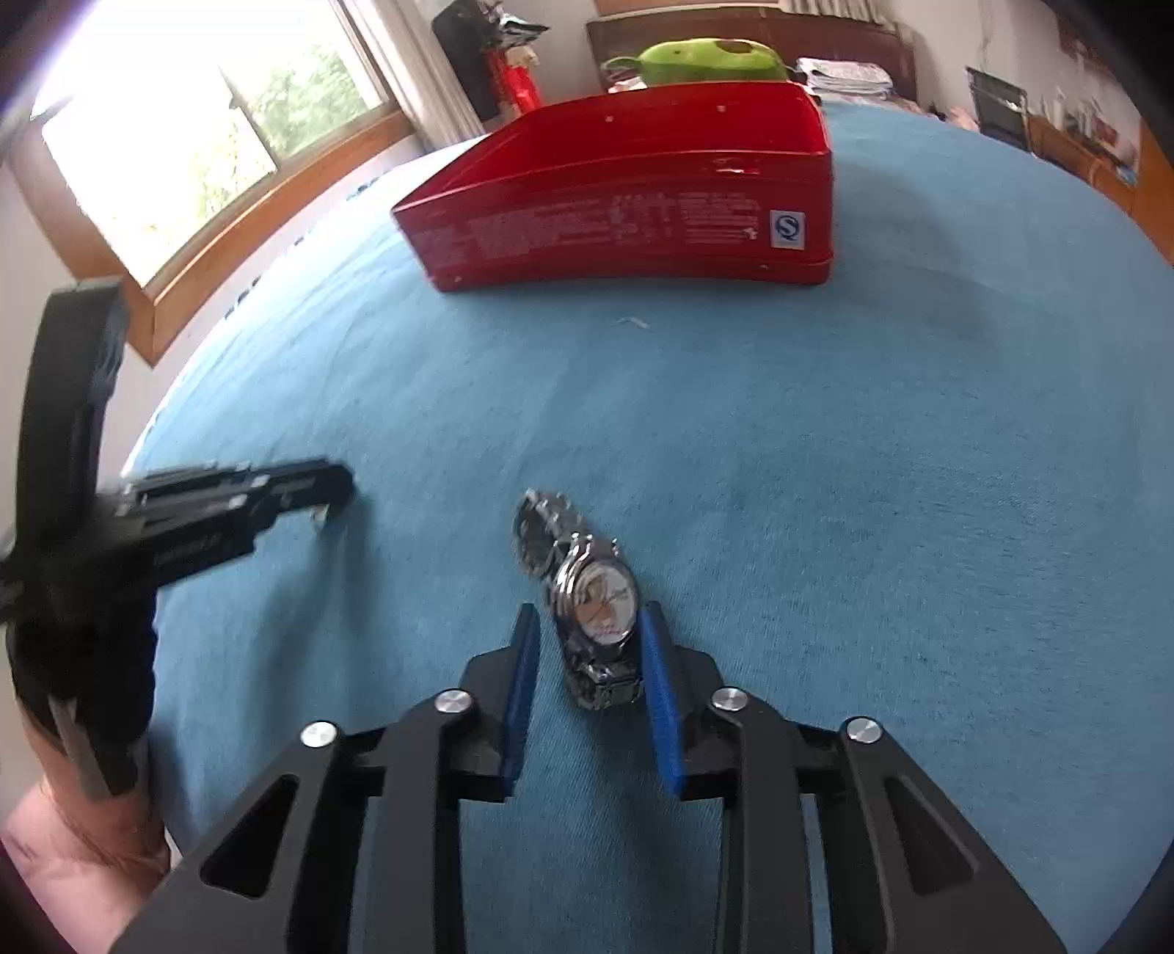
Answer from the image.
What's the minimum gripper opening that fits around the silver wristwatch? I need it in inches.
0.9 inches

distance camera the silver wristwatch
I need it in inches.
4.4 inches

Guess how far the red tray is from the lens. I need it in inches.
6.0 inches

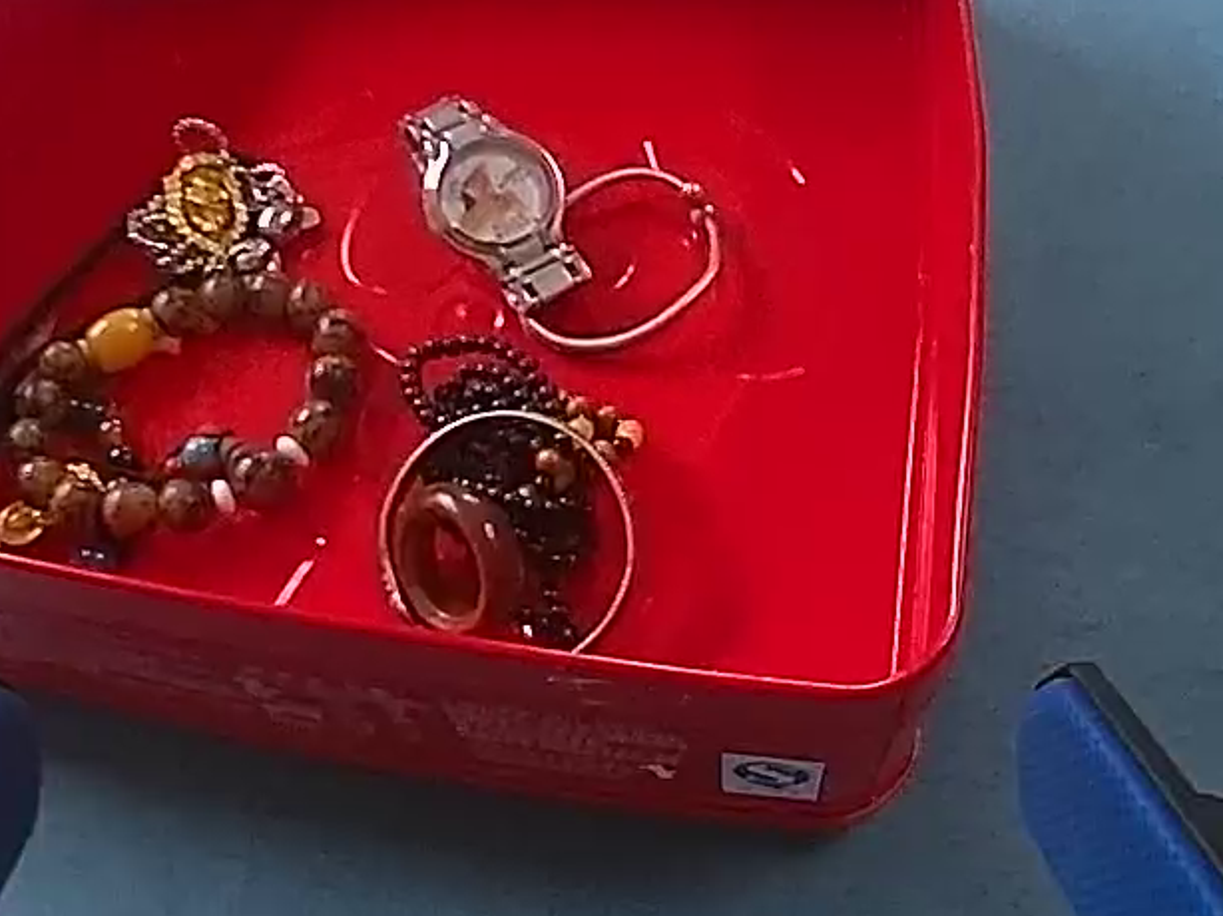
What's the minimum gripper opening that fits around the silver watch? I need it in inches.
1.2 inches

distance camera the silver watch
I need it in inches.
10.5 inches

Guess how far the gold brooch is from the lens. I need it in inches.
11.3 inches

